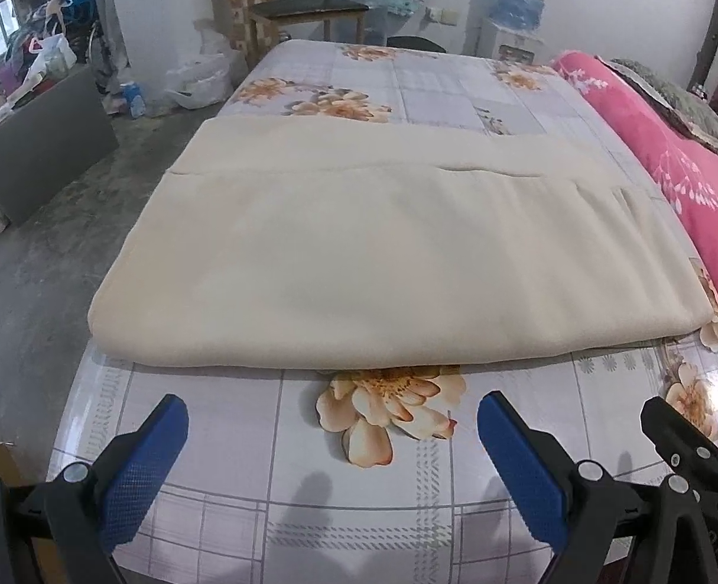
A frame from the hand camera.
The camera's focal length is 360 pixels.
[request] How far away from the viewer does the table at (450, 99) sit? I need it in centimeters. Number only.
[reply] 44.2
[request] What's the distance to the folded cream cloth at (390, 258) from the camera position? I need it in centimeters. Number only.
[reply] 22.4
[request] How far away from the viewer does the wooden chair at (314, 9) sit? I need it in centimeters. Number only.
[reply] 102.9
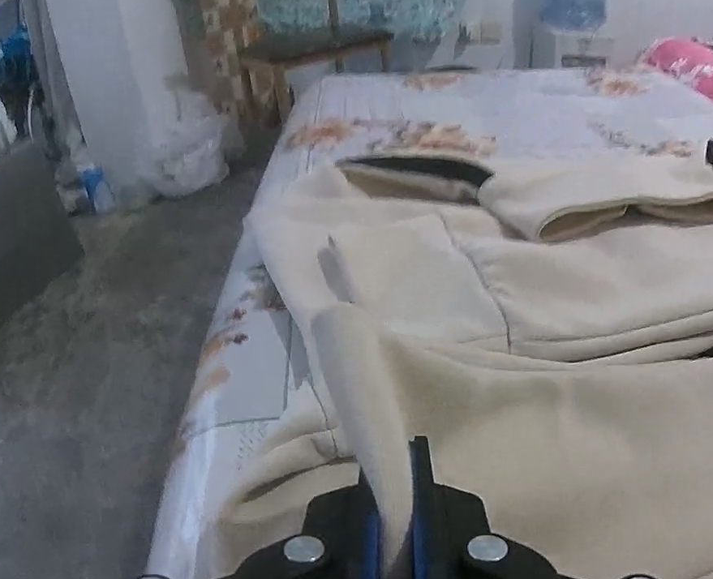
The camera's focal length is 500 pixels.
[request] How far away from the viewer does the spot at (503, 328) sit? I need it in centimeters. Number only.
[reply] 22.2
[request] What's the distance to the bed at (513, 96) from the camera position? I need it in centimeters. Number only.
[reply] 58.2
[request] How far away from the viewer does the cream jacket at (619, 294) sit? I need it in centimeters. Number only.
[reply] 23.9
